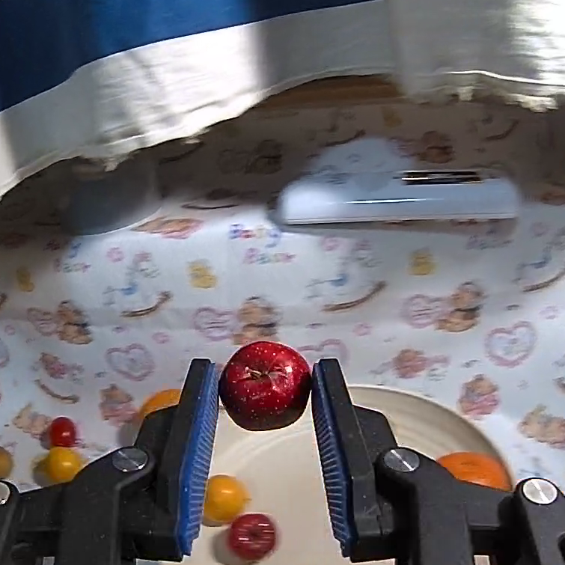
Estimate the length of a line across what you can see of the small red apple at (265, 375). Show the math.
True size ≈ 2.5 cm
Edge pixels: (265, 341), (265, 431)
Apparent size = 431 − 341 = 90 px
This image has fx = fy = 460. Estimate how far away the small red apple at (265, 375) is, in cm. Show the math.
Depth = focal length × true size / apparent size = 460 × 2.5 / 90 = 12.8 cm
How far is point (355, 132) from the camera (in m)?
0.356
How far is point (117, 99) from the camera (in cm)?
18.9
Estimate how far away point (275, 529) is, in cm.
20.6
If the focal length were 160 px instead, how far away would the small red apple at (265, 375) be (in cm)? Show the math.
Depth = focal length × true size / apparent size = 160 × 2.5 / 90 = 4.4 cm
